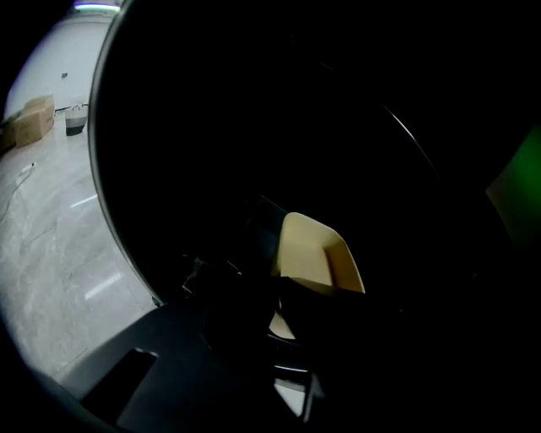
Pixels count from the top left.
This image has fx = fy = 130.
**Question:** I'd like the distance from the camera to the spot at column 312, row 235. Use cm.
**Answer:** 19.3 centimetres

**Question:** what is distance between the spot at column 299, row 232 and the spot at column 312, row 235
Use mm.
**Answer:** 22 millimetres

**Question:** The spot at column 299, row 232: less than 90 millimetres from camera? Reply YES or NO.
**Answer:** NO

